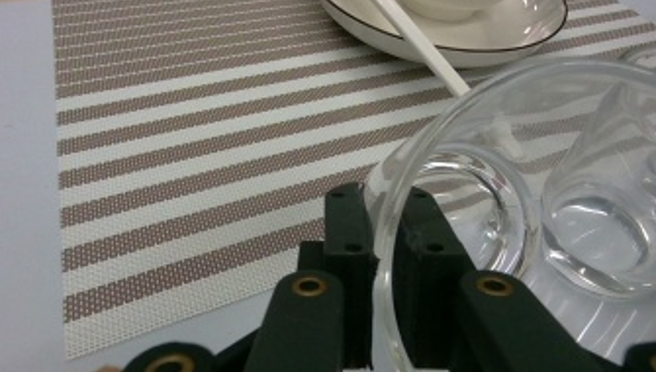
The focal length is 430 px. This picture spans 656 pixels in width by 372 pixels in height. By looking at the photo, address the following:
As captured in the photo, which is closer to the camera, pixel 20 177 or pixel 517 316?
pixel 517 316

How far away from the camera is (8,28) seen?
0.276 m

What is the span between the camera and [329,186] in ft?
0.700

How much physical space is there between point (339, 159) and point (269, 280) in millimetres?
77

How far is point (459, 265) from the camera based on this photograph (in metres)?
0.077

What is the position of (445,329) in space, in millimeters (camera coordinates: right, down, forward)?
(22, 27, 79)

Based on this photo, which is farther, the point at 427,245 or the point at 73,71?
the point at 73,71

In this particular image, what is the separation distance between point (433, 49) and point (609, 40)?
7.84 inches

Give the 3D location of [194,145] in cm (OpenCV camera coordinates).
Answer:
(-6.9, -2.1, 22.3)

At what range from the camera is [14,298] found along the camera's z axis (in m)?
0.166

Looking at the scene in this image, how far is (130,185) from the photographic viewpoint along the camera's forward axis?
0.204m

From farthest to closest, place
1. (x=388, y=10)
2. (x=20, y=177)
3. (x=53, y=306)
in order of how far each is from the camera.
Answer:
(x=388, y=10) > (x=20, y=177) > (x=53, y=306)

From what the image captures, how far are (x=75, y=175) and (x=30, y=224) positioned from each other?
0.030m

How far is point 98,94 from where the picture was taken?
243mm

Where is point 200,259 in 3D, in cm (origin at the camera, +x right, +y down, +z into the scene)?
(-5.4, 3.1, 18.2)

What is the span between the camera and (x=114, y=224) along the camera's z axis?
7.50 inches

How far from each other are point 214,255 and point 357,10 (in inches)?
8.22

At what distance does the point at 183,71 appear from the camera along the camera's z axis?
262 mm

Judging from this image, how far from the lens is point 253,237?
19.1 centimetres

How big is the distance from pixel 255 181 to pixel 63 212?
8.6 centimetres

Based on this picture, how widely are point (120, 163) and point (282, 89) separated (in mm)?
101

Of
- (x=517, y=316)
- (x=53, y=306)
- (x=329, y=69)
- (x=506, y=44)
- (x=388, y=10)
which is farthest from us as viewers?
(x=506, y=44)

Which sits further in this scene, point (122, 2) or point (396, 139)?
point (122, 2)
